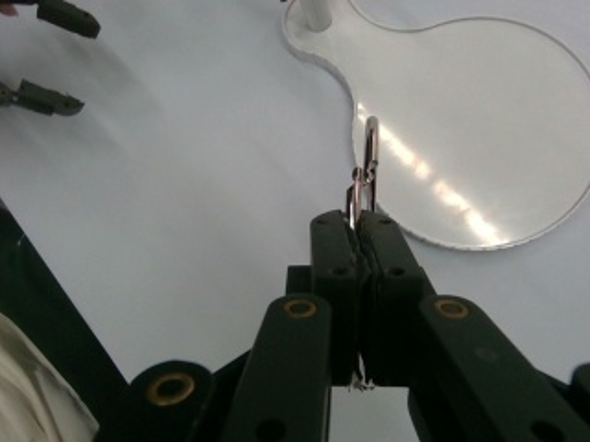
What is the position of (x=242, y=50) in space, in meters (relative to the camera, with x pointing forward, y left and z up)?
(0.336, 0.043, 0.142)

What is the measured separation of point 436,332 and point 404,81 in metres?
0.26

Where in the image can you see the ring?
(369, 166)

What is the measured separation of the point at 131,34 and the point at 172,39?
41 mm

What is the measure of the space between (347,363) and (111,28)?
394 mm

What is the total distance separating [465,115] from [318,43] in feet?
0.41

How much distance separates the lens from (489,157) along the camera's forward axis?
0.888 feet

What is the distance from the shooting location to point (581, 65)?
0.873ft

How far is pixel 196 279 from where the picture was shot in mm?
326

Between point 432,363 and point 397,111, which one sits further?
point 397,111

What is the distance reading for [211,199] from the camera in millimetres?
330

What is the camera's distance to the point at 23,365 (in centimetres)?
40.5

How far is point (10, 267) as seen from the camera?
474 millimetres

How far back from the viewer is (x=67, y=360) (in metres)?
0.43

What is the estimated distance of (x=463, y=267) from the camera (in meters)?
0.28

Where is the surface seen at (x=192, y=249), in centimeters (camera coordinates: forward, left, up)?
(32.9, 8.2, -2.3)

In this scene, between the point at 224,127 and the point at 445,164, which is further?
the point at 224,127

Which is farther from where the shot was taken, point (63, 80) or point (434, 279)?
point (63, 80)
